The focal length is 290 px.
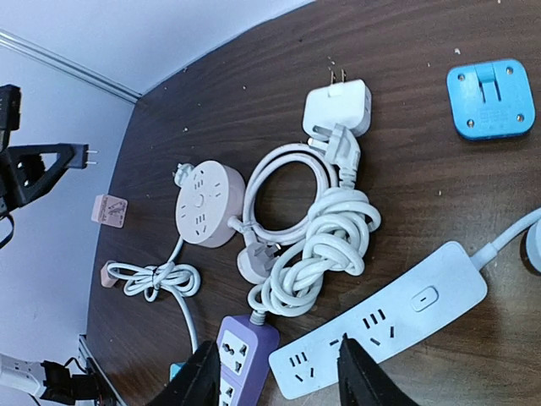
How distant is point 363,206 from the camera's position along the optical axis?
0.647ft

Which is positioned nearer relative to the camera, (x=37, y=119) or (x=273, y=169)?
(x=273, y=169)

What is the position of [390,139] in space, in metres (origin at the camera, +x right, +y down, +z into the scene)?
(0.099, -0.052, 0.228)

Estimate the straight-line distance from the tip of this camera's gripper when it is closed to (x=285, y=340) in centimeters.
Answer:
16.7

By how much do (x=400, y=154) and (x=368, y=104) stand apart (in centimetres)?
5.7

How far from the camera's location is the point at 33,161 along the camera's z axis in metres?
0.255

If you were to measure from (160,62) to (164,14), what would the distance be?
16.7cm

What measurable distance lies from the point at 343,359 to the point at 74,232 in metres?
0.789

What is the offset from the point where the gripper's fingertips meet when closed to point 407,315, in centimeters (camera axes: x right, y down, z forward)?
(8.3, 1.8, 6.7)

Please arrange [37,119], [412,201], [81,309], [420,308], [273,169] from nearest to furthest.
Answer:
[420,308] → [412,201] → [273,169] → [37,119] → [81,309]

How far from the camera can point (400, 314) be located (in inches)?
6.41

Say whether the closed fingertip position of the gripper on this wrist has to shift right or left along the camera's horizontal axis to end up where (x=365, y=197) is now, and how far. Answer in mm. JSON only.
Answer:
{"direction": "right", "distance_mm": 65}

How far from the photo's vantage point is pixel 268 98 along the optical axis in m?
0.345

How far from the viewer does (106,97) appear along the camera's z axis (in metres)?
0.711

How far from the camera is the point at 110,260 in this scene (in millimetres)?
558

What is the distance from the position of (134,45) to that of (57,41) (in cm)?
24.0

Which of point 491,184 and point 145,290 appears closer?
point 491,184

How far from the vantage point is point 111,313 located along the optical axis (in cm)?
50.6

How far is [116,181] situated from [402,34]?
68.7 centimetres

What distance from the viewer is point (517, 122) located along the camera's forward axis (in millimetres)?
144

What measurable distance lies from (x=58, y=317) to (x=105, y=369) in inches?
9.42

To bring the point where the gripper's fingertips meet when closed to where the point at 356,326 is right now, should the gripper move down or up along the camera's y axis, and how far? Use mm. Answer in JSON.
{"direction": "down", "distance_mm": 31}

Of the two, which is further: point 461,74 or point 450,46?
point 450,46

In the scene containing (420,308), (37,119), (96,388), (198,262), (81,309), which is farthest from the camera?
(81,309)

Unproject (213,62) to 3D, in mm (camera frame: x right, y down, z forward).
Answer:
(-113, -256, 479)

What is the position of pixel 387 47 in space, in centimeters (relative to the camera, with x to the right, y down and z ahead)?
(11.6, -15.7, 25.0)

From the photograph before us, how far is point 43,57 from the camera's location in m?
0.539
